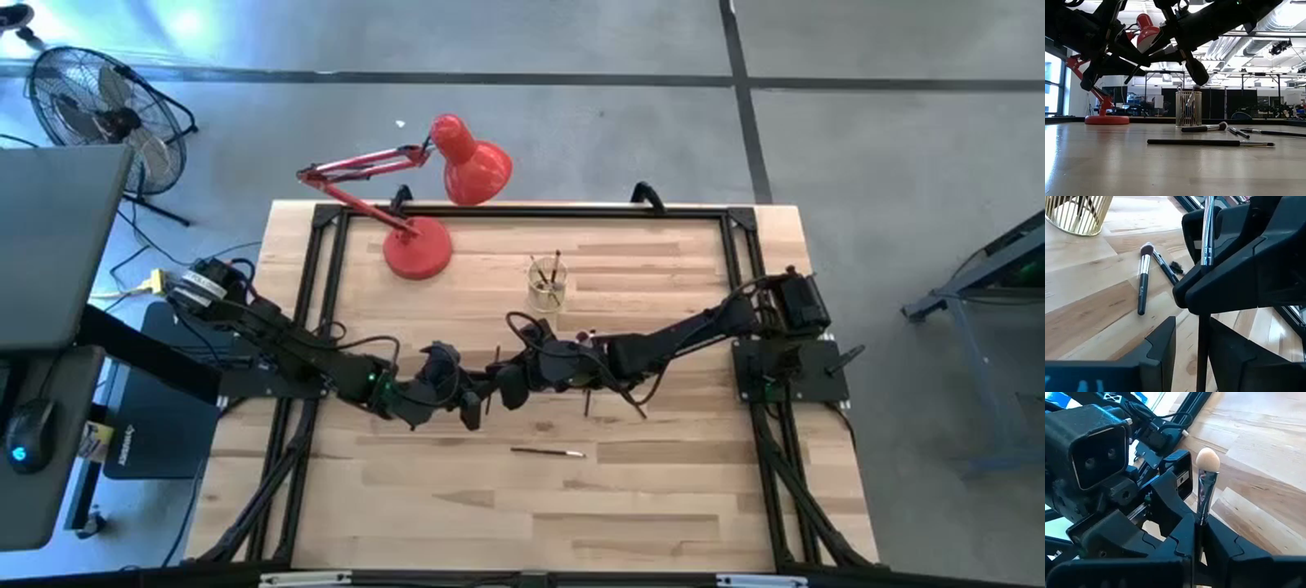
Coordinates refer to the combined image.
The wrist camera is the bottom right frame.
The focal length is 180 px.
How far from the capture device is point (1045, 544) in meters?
0.417

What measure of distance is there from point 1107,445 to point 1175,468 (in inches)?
2.96

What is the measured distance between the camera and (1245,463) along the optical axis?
27.1 cm

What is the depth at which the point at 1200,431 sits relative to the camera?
39.9cm

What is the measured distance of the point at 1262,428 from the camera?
0.273m

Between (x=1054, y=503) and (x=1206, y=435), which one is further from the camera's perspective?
(x=1206, y=435)

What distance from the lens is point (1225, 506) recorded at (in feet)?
0.866

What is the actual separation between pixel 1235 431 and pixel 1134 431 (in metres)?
0.225

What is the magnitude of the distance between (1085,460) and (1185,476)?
0.107 m

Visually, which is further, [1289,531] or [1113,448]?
[1289,531]

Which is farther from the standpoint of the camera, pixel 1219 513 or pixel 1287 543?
pixel 1219 513

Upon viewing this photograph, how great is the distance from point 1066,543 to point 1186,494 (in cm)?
38.5

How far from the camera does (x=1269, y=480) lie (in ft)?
0.751

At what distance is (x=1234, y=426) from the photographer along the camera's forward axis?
321mm

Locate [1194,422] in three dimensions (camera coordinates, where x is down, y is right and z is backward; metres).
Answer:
(-0.167, 0.047, -0.438)

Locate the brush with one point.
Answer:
(1203, 493)

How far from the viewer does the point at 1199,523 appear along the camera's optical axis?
0.091 meters

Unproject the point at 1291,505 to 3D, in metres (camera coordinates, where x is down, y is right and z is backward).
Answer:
(0.018, 0.135, -0.197)
